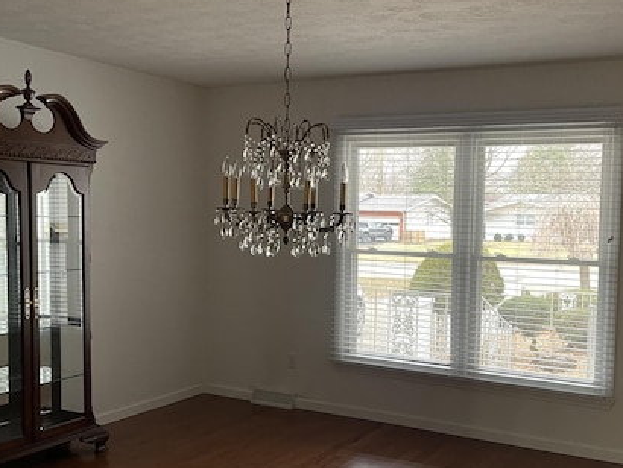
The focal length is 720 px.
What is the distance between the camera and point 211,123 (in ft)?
19.7

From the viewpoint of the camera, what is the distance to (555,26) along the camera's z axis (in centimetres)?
363

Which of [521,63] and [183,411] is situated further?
[183,411]

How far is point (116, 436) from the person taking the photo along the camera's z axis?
4.95 meters

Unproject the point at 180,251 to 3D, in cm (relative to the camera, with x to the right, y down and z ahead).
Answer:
(-105, 14, 588)

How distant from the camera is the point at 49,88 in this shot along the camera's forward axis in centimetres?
480

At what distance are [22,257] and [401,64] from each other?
8.60 feet

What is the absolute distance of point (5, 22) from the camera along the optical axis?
13.4 ft

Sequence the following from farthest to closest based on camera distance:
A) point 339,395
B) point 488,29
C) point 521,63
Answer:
point 339,395
point 521,63
point 488,29

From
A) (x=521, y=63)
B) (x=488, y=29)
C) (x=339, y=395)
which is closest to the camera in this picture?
(x=488, y=29)

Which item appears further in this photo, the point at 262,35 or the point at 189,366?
the point at 189,366

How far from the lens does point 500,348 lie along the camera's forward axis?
4.72m

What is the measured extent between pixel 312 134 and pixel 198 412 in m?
2.28

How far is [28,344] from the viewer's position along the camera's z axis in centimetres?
422

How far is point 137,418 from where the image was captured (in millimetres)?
5384

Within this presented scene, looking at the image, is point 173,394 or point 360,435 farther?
point 173,394

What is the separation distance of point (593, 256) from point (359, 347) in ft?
6.01

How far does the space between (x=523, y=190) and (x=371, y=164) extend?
45.0 inches

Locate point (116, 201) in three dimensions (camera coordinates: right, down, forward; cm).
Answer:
(-139, -23, 531)

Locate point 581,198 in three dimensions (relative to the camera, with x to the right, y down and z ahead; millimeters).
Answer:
(1707, -228, 4434)

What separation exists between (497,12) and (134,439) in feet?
11.6

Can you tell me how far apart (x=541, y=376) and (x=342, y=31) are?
2.52 m

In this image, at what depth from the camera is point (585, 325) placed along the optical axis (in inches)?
174
